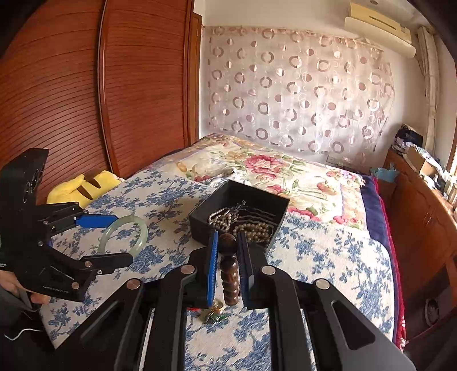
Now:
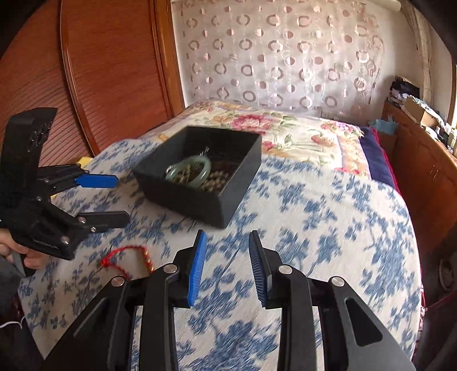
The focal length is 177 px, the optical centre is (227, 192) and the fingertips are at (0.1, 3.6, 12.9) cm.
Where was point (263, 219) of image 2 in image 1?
[285, 265]
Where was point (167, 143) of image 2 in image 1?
[214, 194]
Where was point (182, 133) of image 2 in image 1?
[224, 186]
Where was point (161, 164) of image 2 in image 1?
[208, 211]
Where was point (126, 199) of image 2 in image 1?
[170, 233]
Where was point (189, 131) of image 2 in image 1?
[231, 185]
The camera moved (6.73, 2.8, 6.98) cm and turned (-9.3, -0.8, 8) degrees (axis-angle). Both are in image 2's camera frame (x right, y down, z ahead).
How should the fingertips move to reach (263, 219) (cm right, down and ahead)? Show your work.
In image 1: (285, 265)
Lens distortion: too large to triangulate
Depth by eye ≈ 19.5 cm
Right of the camera = (x − centre x) × depth / focal length = (263 − 227) × 19.5 / 177 = 4.0 cm
Down from the camera = (y − centre y) × depth / focal length = (219 − 192) × 19.5 / 177 = 3.0 cm
From the fingertips = (right, down, depth) − fingertips = (4.0, 3.0, 19.5) − (0.1, 3.6, 12.9) = (3.9, -0.6, 6.6) cm
Would closing now pinch that exact spot? no
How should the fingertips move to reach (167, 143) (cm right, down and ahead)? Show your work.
In image 1: (214, 194)
Lens distortion: too large to triangulate
Depth by eye ≈ 24.1 cm
Right of the camera ≈ -8.8 cm
Down from the camera ≈ -7.2 cm
From the fingertips = (right, down, depth) − fingertips = (-8.8, -7.2, 24.1) − (0.1, 3.6, 12.9) = (-8.9, -10.8, 11.2) cm
Would closing now pinch that exact spot? no
